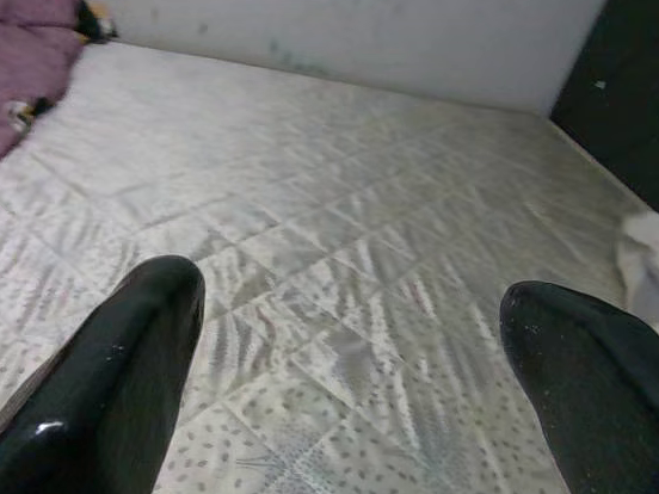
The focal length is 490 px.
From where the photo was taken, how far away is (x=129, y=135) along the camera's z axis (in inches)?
33.05

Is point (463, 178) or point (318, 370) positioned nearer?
point (318, 370)

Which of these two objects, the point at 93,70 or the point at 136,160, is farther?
the point at 93,70

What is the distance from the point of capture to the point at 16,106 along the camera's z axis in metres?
0.783

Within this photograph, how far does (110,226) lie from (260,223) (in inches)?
7.98

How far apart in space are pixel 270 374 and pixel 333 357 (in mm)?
76

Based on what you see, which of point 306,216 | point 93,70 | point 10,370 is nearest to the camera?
point 10,370

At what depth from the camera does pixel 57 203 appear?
0.654m

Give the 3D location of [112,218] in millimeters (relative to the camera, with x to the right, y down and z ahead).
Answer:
(-293, -38, 651)

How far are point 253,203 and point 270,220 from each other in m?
0.047

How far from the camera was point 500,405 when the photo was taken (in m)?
0.533

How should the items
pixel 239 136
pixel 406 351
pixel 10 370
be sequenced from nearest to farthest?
1. pixel 10 370
2. pixel 406 351
3. pixel 239 136

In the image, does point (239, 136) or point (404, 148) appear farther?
point (404, 148)

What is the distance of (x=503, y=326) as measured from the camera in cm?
10.3

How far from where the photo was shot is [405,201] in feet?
2.812

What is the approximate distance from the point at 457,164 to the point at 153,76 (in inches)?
26.88

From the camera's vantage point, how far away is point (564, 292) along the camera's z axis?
8.8 cm

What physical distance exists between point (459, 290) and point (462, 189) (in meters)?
0.318

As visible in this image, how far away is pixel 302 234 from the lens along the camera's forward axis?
71.0 cm

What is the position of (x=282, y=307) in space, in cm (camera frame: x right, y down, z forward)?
(-5.7, 7.3, 58.4)

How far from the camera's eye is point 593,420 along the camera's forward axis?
7.2 cm

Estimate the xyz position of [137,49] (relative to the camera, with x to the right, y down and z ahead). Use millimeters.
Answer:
(-462, -476, 1169)

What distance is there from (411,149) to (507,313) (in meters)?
0.974
